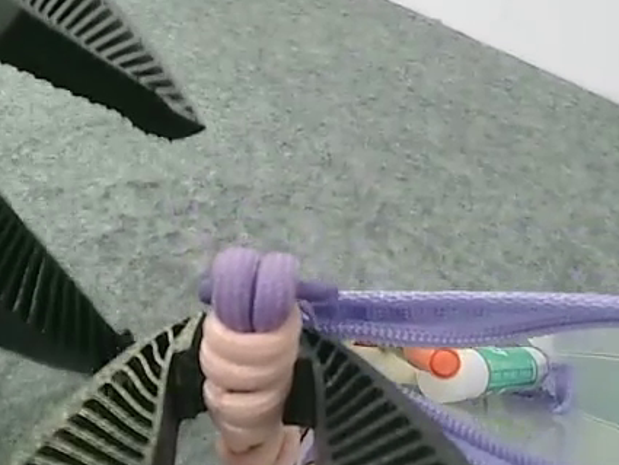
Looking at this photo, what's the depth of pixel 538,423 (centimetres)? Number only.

31.8

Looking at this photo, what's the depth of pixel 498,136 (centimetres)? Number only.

46.8

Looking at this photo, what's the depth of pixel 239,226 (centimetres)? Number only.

37.8

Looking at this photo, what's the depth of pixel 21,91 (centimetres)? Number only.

43.3

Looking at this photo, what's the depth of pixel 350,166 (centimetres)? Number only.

42.6

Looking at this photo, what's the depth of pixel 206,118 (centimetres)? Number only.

43.9

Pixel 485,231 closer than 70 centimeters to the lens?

yes

